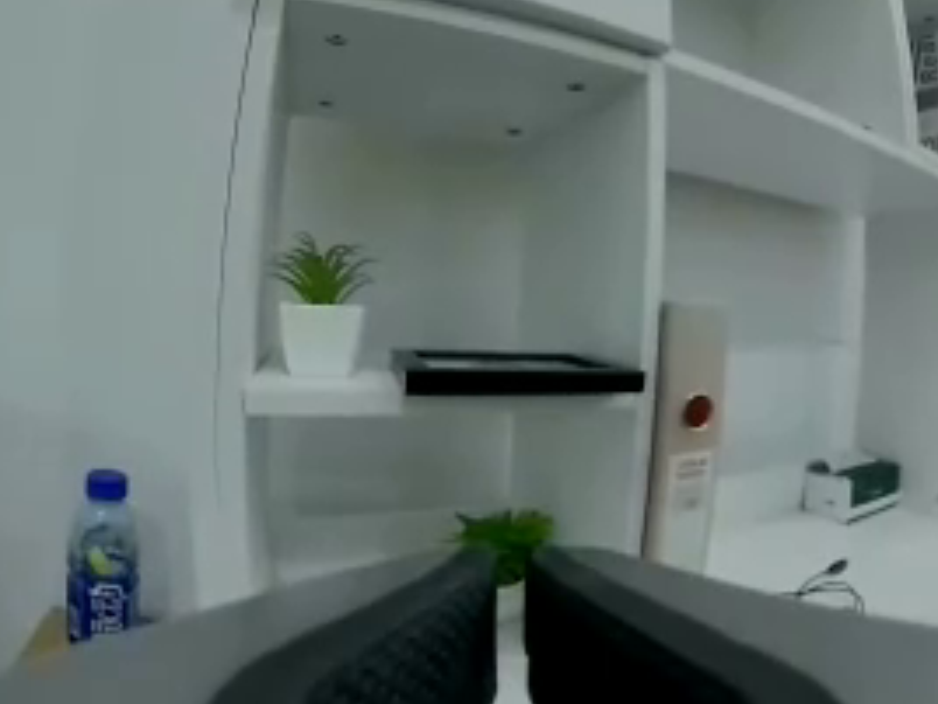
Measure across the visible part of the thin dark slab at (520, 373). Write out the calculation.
Real span ≈ 15.0 cm
Endpoints: (400, 373), (642, 373)
Apparent span = 642 - 400 = 242 px
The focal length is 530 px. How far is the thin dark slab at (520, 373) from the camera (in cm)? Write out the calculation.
Distance from the camera = focal length × real span / apparent span = 530 × 15.0 / 242 = 32.9 cm
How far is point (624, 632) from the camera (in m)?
0.072
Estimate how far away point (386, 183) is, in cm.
56.5
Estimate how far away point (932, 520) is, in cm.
68.1
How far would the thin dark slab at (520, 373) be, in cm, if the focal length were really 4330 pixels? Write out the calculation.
Distance from the camera = focal length × real span / apparent span = 4330 × 15.0 / 242 = 268.4 cm
